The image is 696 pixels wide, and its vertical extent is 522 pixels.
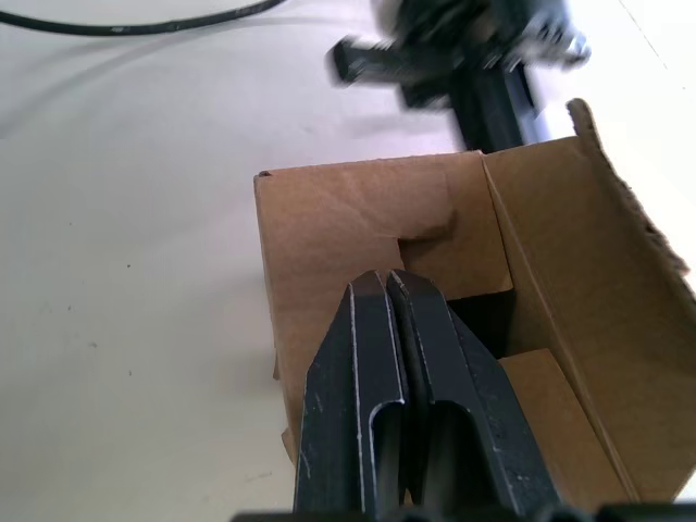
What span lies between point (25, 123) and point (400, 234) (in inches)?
6.16

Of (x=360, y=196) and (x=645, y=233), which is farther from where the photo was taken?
(x=360, y=196)

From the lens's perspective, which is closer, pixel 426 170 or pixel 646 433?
pixel 646 433

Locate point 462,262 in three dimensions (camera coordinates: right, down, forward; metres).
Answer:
(0.030, 0.000, 0.115)

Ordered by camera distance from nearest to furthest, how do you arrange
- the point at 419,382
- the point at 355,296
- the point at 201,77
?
the point at 419,382
the point at 355,296
the point at 201,77

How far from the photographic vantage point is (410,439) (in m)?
0.064

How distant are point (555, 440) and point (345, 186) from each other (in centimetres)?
7.8

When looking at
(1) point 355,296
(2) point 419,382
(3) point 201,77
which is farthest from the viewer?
(3) point 201,77

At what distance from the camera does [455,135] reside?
0.178 metres

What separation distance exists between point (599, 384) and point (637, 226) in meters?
0.034

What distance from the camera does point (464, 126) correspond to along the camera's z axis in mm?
153

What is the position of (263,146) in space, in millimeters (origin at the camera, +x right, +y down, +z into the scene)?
(-35, -48, 172)

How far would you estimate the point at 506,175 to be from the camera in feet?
0.382

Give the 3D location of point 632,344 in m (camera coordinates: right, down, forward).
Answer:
(0.058, 0.017, 0.086)

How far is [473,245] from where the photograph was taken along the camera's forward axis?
11.5 centimetres

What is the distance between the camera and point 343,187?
0.372 ft

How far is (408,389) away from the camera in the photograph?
2.51 inches

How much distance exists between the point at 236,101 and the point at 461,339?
0.152m

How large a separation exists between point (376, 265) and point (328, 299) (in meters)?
0.016

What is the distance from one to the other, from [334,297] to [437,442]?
0.049 metres

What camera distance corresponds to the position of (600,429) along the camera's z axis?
9.0 cm

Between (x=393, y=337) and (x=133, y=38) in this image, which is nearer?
(x=393, y=337)

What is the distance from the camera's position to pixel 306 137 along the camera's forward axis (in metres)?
0.176
